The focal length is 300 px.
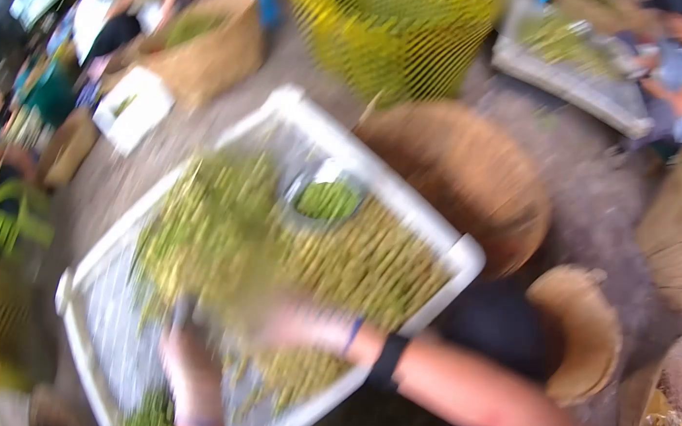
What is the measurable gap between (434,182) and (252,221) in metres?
0.638

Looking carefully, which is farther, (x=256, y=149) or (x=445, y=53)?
(x=445, y=53)

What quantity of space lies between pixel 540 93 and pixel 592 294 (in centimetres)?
105.9

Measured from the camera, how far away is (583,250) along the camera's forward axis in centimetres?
78.5

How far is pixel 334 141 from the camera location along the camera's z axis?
2.009ft

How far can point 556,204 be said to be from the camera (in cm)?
85.3

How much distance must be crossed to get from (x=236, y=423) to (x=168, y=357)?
0.233 metres

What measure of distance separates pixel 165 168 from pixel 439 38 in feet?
3.619

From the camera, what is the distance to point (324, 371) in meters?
0.416

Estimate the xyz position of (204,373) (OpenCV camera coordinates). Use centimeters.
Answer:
(-15.2, 16.6, 26.4)

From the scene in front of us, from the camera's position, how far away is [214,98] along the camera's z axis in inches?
50.10

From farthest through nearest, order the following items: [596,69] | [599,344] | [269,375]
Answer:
[596,69] > [599,344] > [269,375]

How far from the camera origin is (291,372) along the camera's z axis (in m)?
0.425

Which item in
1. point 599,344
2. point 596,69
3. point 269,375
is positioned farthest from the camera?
point 596,69

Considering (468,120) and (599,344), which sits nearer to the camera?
(599,344)

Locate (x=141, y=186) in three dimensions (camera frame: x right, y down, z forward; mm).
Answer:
(-852, -132, 1069)

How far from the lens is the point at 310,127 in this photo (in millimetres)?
654

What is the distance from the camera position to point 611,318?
1.507ft

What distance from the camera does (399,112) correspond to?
0.854 metres

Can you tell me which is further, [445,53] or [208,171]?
[445,53]

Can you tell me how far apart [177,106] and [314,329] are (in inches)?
53.04

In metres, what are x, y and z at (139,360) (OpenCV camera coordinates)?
(-0.418, 0.278, 0.448)

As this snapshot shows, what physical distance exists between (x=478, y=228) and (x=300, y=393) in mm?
671
